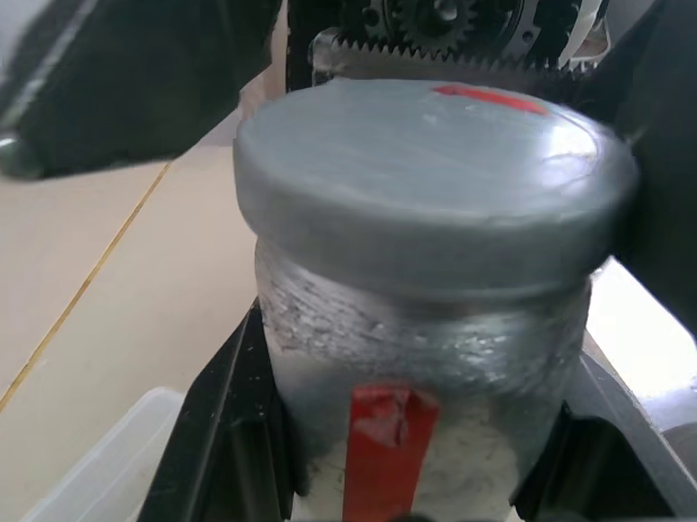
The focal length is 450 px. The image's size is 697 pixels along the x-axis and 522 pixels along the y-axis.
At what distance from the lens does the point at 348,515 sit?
6.5 centimetres

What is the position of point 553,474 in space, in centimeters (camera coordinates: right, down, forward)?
(3.0, 3.1, 6.4)

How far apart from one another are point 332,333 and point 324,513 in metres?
0.03

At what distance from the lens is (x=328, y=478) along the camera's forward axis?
0.207ft

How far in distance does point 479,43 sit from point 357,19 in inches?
0.93

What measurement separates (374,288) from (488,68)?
58mm

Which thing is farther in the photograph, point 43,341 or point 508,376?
point 43,341

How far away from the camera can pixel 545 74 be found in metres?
0.08

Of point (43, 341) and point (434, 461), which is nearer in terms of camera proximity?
point (434, 461)

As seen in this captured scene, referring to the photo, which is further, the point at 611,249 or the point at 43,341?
the point at 43,341

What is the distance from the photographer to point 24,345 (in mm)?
309

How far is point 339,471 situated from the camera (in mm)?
61

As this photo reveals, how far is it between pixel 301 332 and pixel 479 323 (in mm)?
22

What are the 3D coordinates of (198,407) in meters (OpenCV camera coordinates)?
(-0.021, 0.020, 0.060)

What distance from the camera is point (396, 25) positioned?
8.6 centimetres

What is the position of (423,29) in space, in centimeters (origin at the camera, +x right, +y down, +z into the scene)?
(1.5, -4.5, 8.5)

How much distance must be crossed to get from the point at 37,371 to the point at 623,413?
0.34m

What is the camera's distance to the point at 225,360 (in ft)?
0.22

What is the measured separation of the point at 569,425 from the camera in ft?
0.20

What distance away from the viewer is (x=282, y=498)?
0.07 meters

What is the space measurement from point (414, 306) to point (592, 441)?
3.4cm
